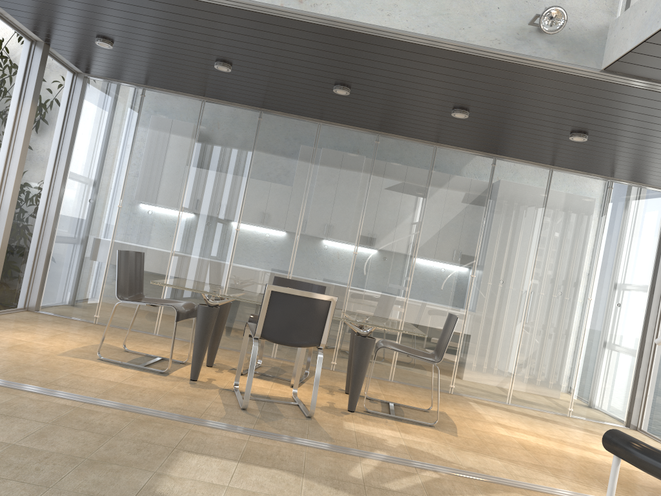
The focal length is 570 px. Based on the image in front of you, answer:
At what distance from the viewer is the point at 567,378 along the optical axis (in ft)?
20.8

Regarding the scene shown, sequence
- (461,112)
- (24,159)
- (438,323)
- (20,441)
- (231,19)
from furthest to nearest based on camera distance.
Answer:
1. (438,323)
2. (24,159)
3. (461,112)
4. (231,19)
5. (20,441)

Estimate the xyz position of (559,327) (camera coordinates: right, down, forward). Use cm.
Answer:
(254, 89, 636)

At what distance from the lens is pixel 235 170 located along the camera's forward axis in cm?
637

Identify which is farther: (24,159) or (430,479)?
(24,159)

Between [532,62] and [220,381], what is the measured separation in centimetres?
341

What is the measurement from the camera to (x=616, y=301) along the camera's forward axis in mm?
6381

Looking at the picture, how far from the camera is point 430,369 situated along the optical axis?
634 centimetres

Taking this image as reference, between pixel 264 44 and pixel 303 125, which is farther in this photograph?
pixel 303 125

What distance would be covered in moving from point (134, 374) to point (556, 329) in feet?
14.6

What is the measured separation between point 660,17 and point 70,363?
456 cm

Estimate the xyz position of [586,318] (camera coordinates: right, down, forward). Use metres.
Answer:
(2.84, 0.78, 6.35)

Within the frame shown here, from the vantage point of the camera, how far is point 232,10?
12.6ft

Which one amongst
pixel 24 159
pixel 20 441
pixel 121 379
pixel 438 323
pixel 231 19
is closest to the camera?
pixel 20 441

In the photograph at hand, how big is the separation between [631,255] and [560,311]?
1021 millimetres

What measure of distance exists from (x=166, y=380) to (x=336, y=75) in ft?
9.28

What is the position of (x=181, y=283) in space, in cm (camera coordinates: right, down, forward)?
(-126, 30, 484)

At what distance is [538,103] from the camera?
4.47 metres

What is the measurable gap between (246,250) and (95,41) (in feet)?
8.32

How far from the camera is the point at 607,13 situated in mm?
3671

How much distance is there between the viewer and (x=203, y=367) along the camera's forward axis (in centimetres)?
521

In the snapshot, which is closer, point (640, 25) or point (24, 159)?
point (640, 25)

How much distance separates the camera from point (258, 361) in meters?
5.78
